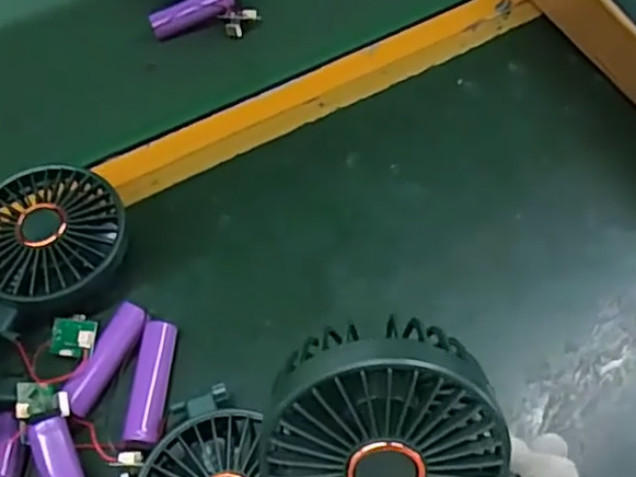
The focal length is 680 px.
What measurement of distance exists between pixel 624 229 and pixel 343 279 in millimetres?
181

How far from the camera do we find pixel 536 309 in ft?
1.33

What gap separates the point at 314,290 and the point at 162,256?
0.10 meters

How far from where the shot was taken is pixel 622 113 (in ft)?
1.55

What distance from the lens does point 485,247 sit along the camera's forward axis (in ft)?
1.40

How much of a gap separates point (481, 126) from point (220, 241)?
0.20 m

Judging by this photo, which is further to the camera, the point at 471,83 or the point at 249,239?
the point at 471,83

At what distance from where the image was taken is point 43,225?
15.15 inches

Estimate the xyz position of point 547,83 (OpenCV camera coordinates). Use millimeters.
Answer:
(164, -111, 488)

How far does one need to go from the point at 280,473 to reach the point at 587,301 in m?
0.24

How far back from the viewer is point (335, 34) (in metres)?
0.53

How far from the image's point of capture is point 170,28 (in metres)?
0.52

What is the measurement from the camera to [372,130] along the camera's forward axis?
0.47 metres

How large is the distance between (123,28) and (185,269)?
219mm

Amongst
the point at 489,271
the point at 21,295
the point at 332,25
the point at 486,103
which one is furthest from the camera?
the point at 332,25

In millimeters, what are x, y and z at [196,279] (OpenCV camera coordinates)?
(-74, 25, 418)

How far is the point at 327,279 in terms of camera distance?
412mm

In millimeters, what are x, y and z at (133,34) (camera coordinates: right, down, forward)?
(-142, -156, 523)

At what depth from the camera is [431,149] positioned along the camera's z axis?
46.3 cm

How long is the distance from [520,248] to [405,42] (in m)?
0.18

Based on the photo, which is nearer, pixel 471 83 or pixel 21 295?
pixel 21 295

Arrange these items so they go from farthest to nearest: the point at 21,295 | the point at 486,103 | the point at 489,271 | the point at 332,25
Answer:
1. the point at 332,25
2. the point at 486,103
3. the point at 489,271
4. the point at 21,295

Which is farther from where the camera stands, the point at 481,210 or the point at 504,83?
the point at 504,83
